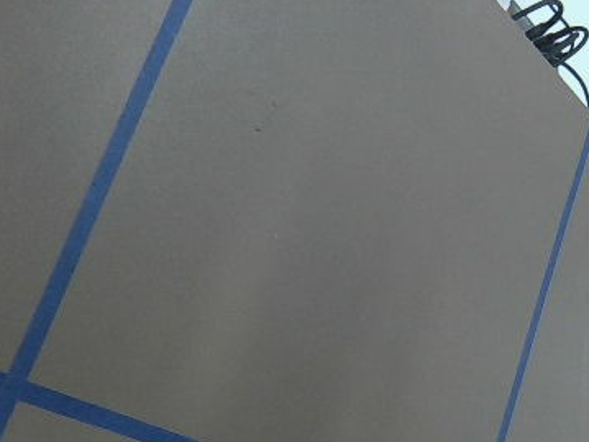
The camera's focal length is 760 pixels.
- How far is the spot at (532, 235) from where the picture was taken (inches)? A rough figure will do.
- 25 inches
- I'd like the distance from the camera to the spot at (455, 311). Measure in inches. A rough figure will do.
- 23 inches
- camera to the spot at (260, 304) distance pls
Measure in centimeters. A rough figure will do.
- 46 centimeters
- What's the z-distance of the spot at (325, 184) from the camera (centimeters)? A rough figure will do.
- 49 centimeters
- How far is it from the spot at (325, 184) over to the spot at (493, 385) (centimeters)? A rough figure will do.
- 24 centimeters
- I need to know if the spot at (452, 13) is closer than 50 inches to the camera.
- yes
